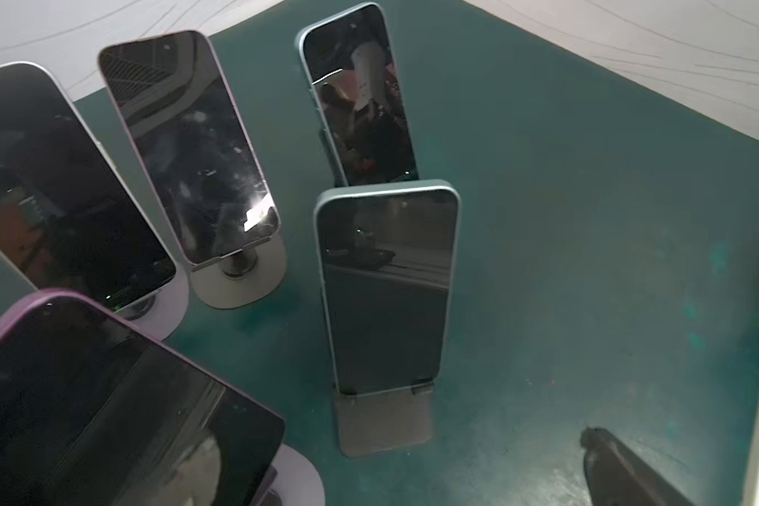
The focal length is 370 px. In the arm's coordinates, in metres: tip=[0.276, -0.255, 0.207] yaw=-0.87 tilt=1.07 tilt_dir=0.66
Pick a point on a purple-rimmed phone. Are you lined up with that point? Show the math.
Purple-rimmed phone: at (71, 424)
Where the gripper would land if lowered straight down: (375, 493)
Error right in the image ~ -0.107 m
Error up in the image ~ 0.013 m
Image right, in the arm's axes = (cos(yaw), sin(yaw)) = (cos(-0.87), sin(-0.87)) = (0.645, -0.764)
Image up, in the arm's axes = (-sin(yaw), cos(yaw)) = (0.764, 0.645)
Move = error right * image right + error up * image up = -0.107 * (0.645, -0.764) + 0.013 * (0.764, 0.645) = (-0.059, 0.090) m
Goal = tip + move = (0.276, -0.255) + (-0.059, 0.090) = (0.217, -0.165) m
Distance to move = sqrt((-0.059)**2 + 0.090**2) = 0.108 m
Lined up (within 0.02 m)? 0.108 >= 0.02, so no
